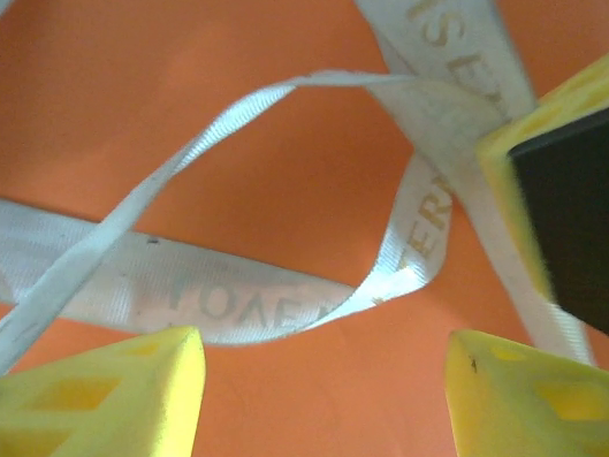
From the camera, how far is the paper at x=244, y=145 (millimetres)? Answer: 116 millimetres
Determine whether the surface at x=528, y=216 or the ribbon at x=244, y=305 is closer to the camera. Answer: The surface at x=528, y=216
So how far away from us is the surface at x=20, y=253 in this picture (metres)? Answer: 0.111 metres
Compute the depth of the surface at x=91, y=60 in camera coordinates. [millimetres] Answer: 111 millimetres
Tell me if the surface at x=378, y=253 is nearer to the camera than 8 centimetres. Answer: No
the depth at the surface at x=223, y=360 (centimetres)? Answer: 12.0 centimetres
